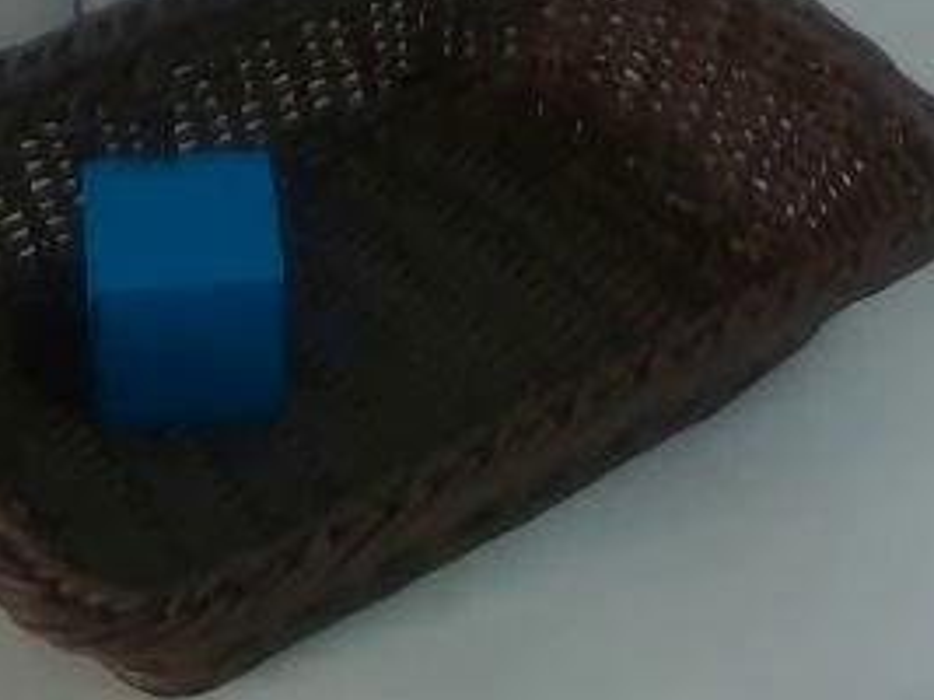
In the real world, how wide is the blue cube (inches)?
roughly 1.9 in

